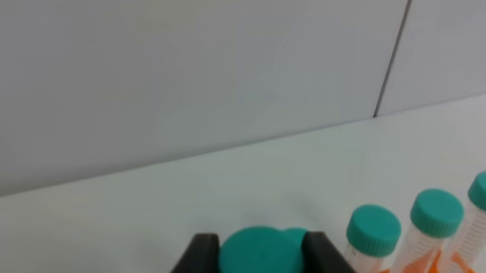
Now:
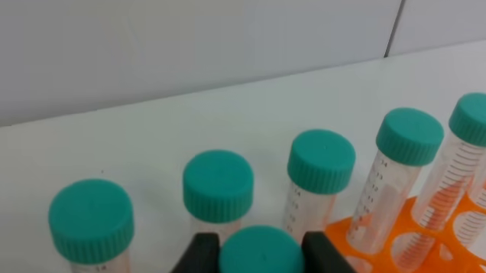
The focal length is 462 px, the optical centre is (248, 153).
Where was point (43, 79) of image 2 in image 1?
[61, 149]
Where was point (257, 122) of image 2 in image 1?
[255, 183]
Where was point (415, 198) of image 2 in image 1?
[388, 271]
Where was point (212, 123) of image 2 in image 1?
[212, 185]
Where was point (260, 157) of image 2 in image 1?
[256, 219]
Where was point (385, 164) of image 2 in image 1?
[354, 253]
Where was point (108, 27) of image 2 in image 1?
[121, 104]
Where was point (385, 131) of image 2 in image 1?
[352, 226]
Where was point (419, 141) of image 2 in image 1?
[380, 237]
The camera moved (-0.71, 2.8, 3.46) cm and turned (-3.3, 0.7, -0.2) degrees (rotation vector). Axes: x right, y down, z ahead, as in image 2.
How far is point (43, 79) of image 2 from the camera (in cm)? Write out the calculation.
In image 1: (61, 149)
Lens distortion: small
Corrected for the turn = (61, 149) rotated by (3.3, -0.7, 0.2) degrees = (54, 122)
Shift in y = 122 - 79 = 43 px
Pixels from centre = 122 - 153 = -31 px
Depth = (focal length * move down - pixels from centre * move ahead) / shift = (462 * 2.8 - (-31) * 3.46) / 43 = (1293.6 - (-107.26)) / 43 = 1400.86 / 43 = 32.6 cm
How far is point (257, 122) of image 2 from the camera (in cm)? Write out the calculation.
In image 1: (255, 183)
Lens distortion: small
Corrected for the turn = (255, 183) rotated by (3.3, -0.7, 0.2) degrees = (249, 156)
Shift in y = 156 - 122 = 34 px
Pixels from centre = 156 - 153 = 3 px
Depth = (focal length * move down - pixels from centre * move ahead) / shift = (462 * 2.8 - 3 * 3.46) / 34 = (1293.6 - 10.38) / 34 = 1283.22 / 34 = 37.7 cm
